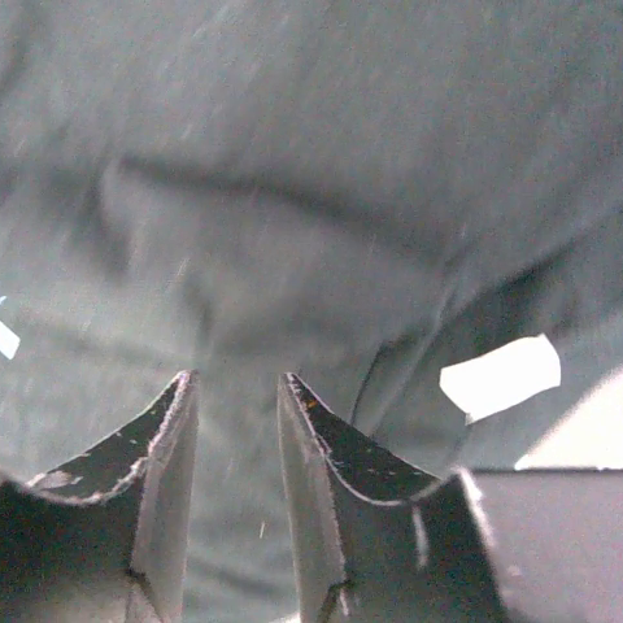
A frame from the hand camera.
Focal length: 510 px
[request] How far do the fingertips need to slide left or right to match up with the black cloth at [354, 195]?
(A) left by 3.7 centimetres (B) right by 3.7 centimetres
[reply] B
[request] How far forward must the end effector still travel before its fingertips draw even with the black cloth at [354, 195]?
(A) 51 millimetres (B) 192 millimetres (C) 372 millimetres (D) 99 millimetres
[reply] A
